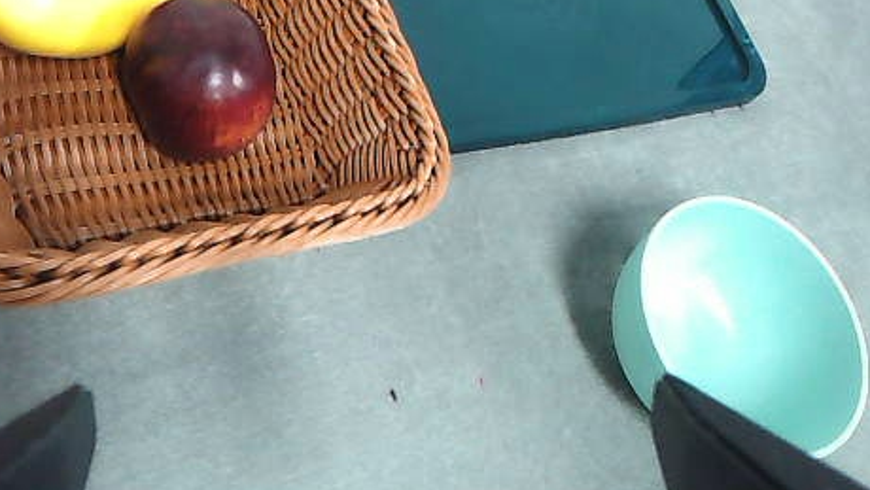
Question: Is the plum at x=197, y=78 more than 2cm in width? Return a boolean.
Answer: true

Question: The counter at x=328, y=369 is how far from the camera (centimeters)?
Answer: That's 35.9cm.

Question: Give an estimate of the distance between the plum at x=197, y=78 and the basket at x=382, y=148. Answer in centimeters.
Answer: Around 8.5cm, point to point.

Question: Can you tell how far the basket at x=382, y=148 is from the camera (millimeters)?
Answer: It's roughly 363mm from the lens.

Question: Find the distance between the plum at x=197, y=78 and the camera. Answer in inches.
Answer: Depth: 12.5in.

